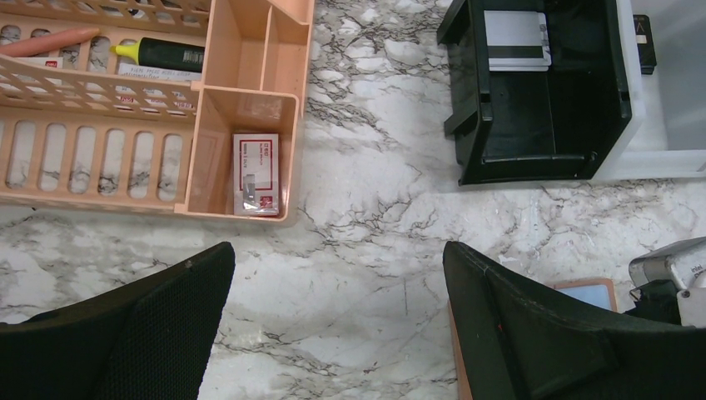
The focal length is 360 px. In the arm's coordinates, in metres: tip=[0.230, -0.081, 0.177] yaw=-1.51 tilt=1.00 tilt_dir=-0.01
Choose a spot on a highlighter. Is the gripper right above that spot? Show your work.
Highlighter: pixel (157, 53)
Going straight down, the gripper lands at: (326, 249)
Gap right in the picture: about -0.142 m
Gap up in the picture: about 0.162 m
Picture right, in the arm's axes = (cos(yaw), sin(yaw)) = (cos(-1.51), sin(-1.51)) = (0.061, -0.998)
Picture up, in the arm's axes = (-sin(yaw), cos(yaw)) = (0.998, 0.061)
Move = gap right * picture right + gap up * picture up = -0.142 * (0.061, -0.998) + 0.162 * (0.998, 0.061) = (0.153, 0.152) m
Target = tip + move = (0.230, -0.081) + (0.153, 0.152) = (0.383, 0.071) m
Distance to move = sqrt(0.153^2 + 0.152^2) = 0.216 m
Lined up (within 0.02 m)? 0.216 >= 0.02, so no
